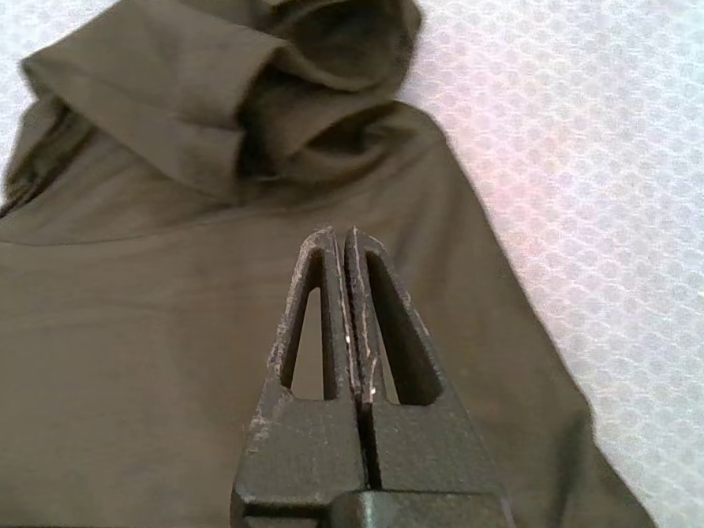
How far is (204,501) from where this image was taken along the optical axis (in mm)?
179

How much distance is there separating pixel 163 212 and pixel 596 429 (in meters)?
0.179

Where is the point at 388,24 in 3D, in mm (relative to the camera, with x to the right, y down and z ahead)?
(13, -87, 187)

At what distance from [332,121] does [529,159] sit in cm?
8.8

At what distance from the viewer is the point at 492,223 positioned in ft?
0.693

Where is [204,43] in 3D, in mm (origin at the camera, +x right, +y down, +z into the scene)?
(-47, -69, 155)

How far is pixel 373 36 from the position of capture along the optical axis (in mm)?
188

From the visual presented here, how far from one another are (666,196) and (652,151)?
0.019 meters

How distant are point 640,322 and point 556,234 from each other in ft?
0.147

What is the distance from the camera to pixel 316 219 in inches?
7.39

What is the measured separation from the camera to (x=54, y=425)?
0.603 ft

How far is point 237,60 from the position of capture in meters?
0.150

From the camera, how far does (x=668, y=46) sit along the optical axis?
218mm

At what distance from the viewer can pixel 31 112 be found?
0.180 meters

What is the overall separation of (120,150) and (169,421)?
105 mm

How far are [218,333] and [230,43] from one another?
0.099m

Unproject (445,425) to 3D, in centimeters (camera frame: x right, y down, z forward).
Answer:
(1.4, 2.4, 7.8)

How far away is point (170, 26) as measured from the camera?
6.28 inches
